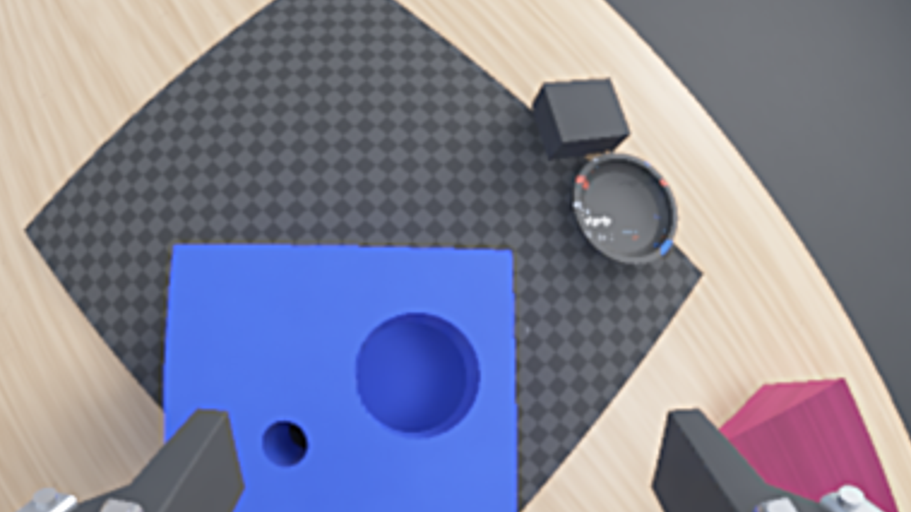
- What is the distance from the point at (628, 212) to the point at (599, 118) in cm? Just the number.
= 5.8
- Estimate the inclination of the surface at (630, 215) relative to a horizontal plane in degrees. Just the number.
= 0
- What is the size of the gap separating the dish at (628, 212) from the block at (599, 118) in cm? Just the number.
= 0.5
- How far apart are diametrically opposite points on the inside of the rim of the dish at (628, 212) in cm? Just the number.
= 6.0
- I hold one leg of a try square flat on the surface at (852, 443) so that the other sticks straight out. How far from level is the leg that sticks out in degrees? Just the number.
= 46
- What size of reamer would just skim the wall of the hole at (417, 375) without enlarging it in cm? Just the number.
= 4.9
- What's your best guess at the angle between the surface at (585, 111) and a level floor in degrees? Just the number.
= 0
